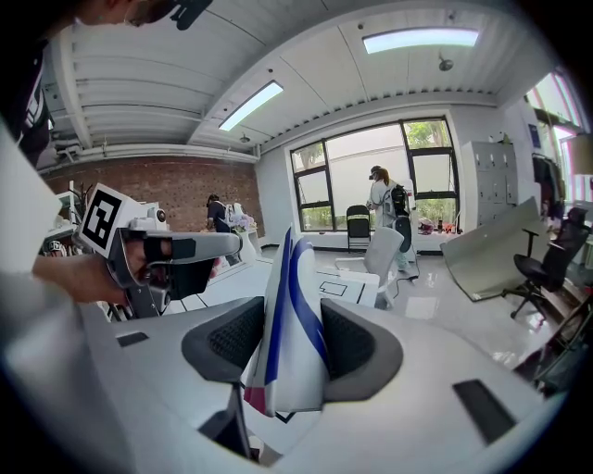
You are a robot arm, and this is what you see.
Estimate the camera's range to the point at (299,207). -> ~3.645 meters
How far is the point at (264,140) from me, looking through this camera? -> ~3.144 meters
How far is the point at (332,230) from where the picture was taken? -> ~3.290 meters
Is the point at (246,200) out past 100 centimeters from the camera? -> Yes
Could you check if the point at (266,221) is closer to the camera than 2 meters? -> No
